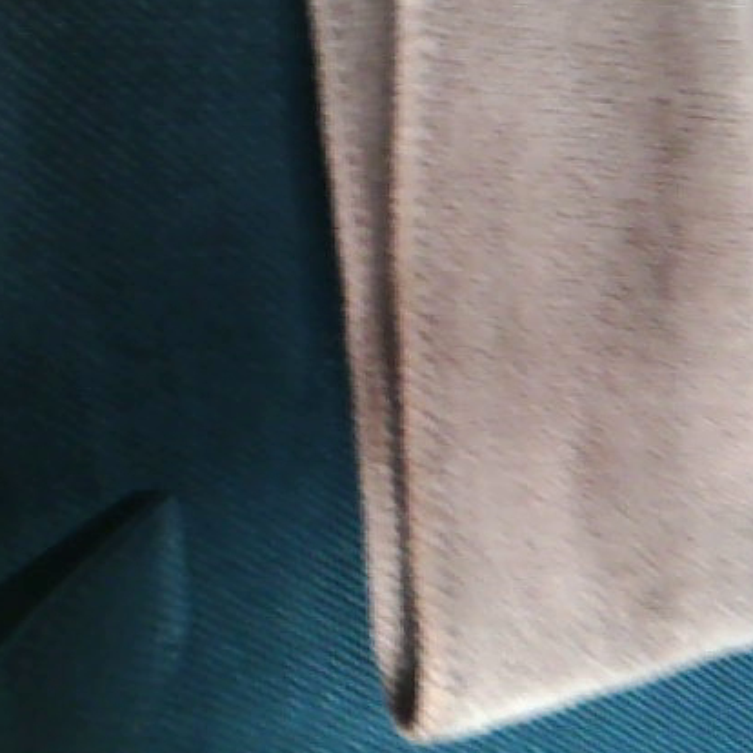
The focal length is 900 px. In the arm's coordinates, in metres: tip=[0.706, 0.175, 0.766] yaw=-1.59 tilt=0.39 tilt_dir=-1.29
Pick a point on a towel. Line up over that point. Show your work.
Towel: pixel (630, 286)
Going straight down, the gripper lands at: (412, 469)
Error right in the picture: about 0.039 m
Error up in the picture: about 0.029 m
Picture right, in the arm's axes = (cos(yaw), sin(yaw)) = (cos(-1.59), sin(-1.59)) = (-0.019, -1.000)
Picture up, in the arm's axes = (-sin(yaw), cos(yaw)) = (1.000, -0.019)
Move = error right * picture right + error up * picture up = 0.039 * (-0.019, -1.000) + 0.029 * (1.000, -0.019) = (0.028, -0.040) m
Goal = tip + move = (0.706, 0.175) + (0.028, -0.040) = (0.734, 0.135) m
Length of the move = sqrt(0.028^2 + (-0.040)^2) = 0.049 m
Lined up before the move (within 0.02 m)? 0.049 >= 0.02, so no
